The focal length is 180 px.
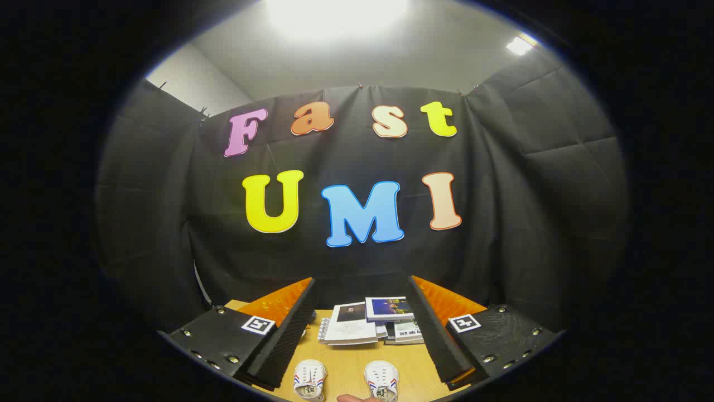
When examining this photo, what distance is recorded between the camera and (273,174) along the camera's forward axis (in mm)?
855

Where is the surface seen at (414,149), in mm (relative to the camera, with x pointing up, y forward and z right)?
(350, 878, 270)

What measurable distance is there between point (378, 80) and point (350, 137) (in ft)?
3.940

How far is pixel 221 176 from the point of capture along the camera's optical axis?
847 millimetres

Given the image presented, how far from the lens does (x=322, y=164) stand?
0.863 metres

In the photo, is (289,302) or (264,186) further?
(264,186)

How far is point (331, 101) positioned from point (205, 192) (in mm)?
1018

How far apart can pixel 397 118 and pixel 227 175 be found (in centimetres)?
106.3

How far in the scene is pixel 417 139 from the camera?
0.886 meters

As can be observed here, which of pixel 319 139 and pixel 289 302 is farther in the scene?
pixel 319 139

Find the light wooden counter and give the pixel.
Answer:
[346, 365]

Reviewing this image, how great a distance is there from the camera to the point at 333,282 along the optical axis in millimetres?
805

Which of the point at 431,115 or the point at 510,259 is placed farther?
the point at 431,115

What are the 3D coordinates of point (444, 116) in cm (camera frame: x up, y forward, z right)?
(63.9, 90.6, 50.2)

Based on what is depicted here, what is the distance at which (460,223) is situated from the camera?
32.71 inches

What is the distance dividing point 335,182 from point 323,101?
2.048 feet

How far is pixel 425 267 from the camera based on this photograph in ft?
2.677

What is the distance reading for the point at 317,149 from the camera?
0.874 meters
